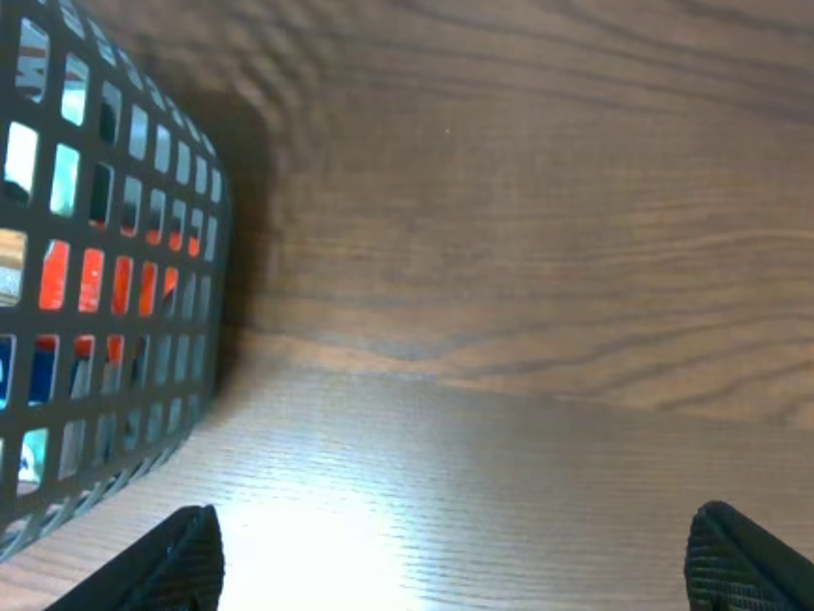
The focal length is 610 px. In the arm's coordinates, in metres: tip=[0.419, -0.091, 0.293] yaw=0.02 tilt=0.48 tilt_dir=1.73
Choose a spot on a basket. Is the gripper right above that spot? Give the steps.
Basket: at (46, 188)
Going straight down, the gripper lands at: (496, 410)
Gap right in the picture ≈ -0.155 m
Gap up in the picture ≈ 0.091 m
Picture right, in the arm's axes = (cos(yaw), sin(yaw)) = (cos(0.02), sin(0.02)) = (1.000, 0.020)
Picture up, in the arm's axes = (-sin(yaw), cos(yaw)) = (-0.020, 1.000)
Move = gap right · picture right + gap up · picture up = -0.155 · (1.000, 0.020) + 0.091 · (-0.020, 1.000) = (-0.157, 0.088) m
Target = tip + move = (0.419, -0.091) + (-0.157, 0.088) = (0.262, -0.003) m
Distance to move = √((-0.157)² + 0.088²) = 0.180 m
Lined up (within 0.02 m)? 0.180 ≥ 0.02, so no
